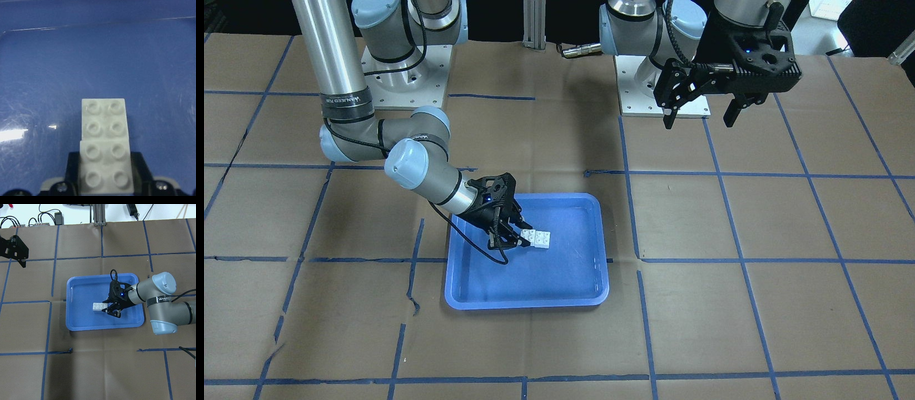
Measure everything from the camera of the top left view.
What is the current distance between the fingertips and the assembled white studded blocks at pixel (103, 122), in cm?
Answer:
About 3.1 centimeters
